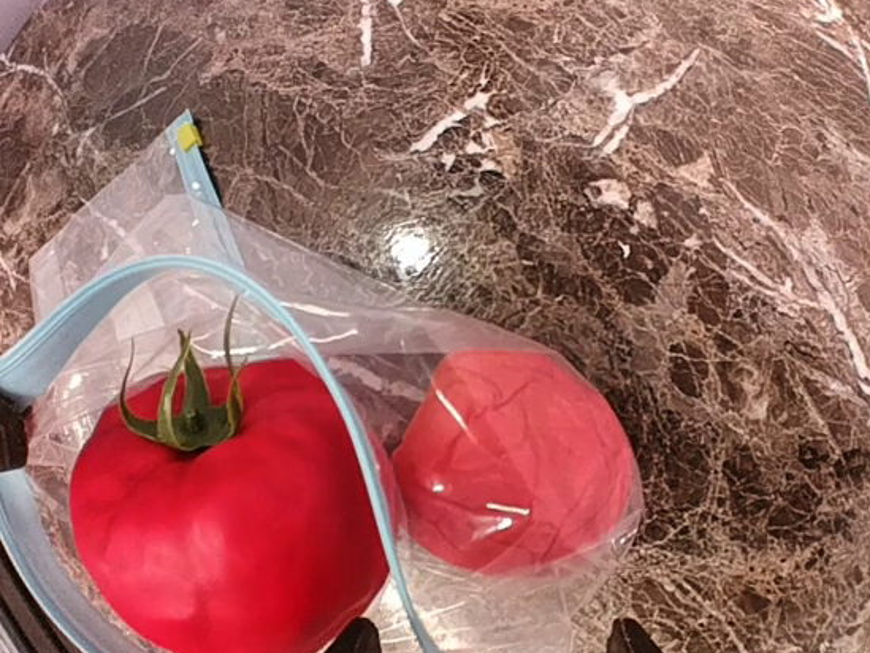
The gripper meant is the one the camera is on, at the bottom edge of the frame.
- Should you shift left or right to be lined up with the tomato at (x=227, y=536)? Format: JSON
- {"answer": "left"}
